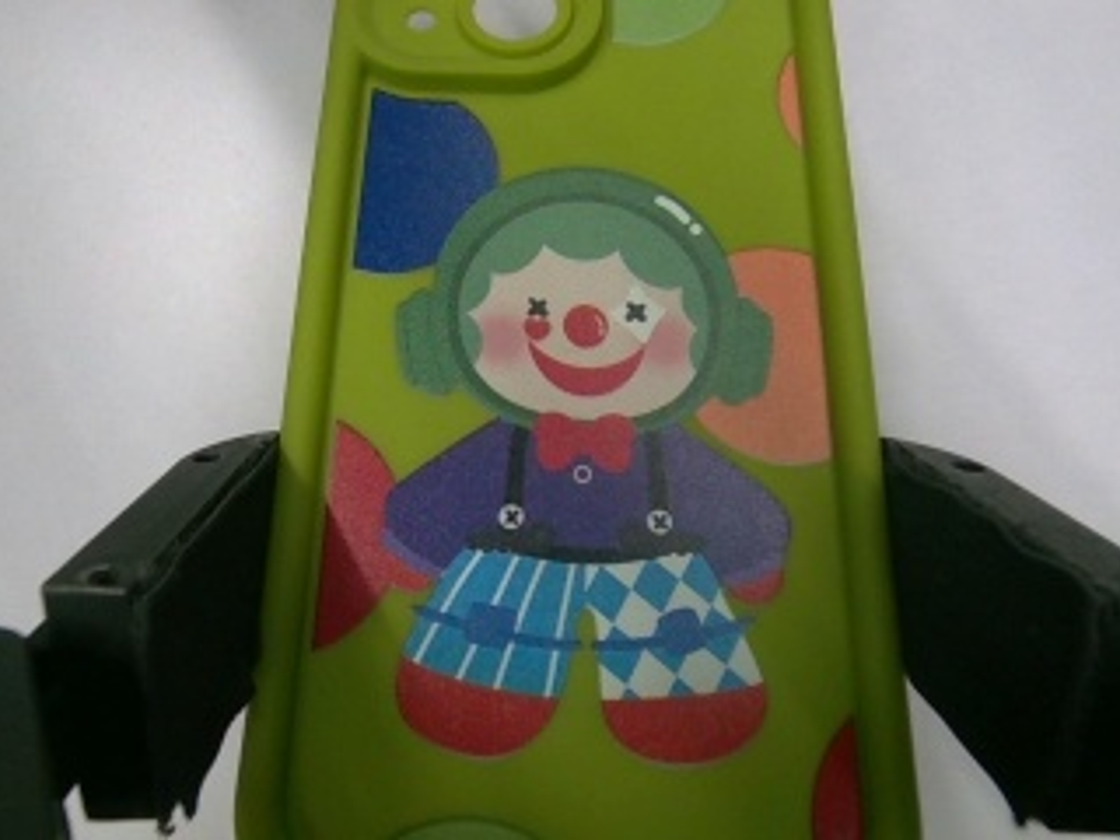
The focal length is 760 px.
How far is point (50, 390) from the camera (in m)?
0.134
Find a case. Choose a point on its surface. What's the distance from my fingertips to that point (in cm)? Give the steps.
Where the fingertips would meet: pixel (556, 464), depth ~ 11.2 cm
Case: pixel (579, 439), depth ~ 8.4 cm
Ahead = object depth - fingertip depth = 8.4 - 11.2 = -2.8 cm
Right of the fingertips ~ 0.0 cm
Down from the fingertips ~ -0.4 cm
Total distance = sqrt(ahead**2 + right**2 + down**2) = sqrt((-2.8)**2 + 0.0**2 + (-0.4)**2) = 2.8 cm
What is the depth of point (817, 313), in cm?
8.8
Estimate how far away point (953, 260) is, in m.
0.141
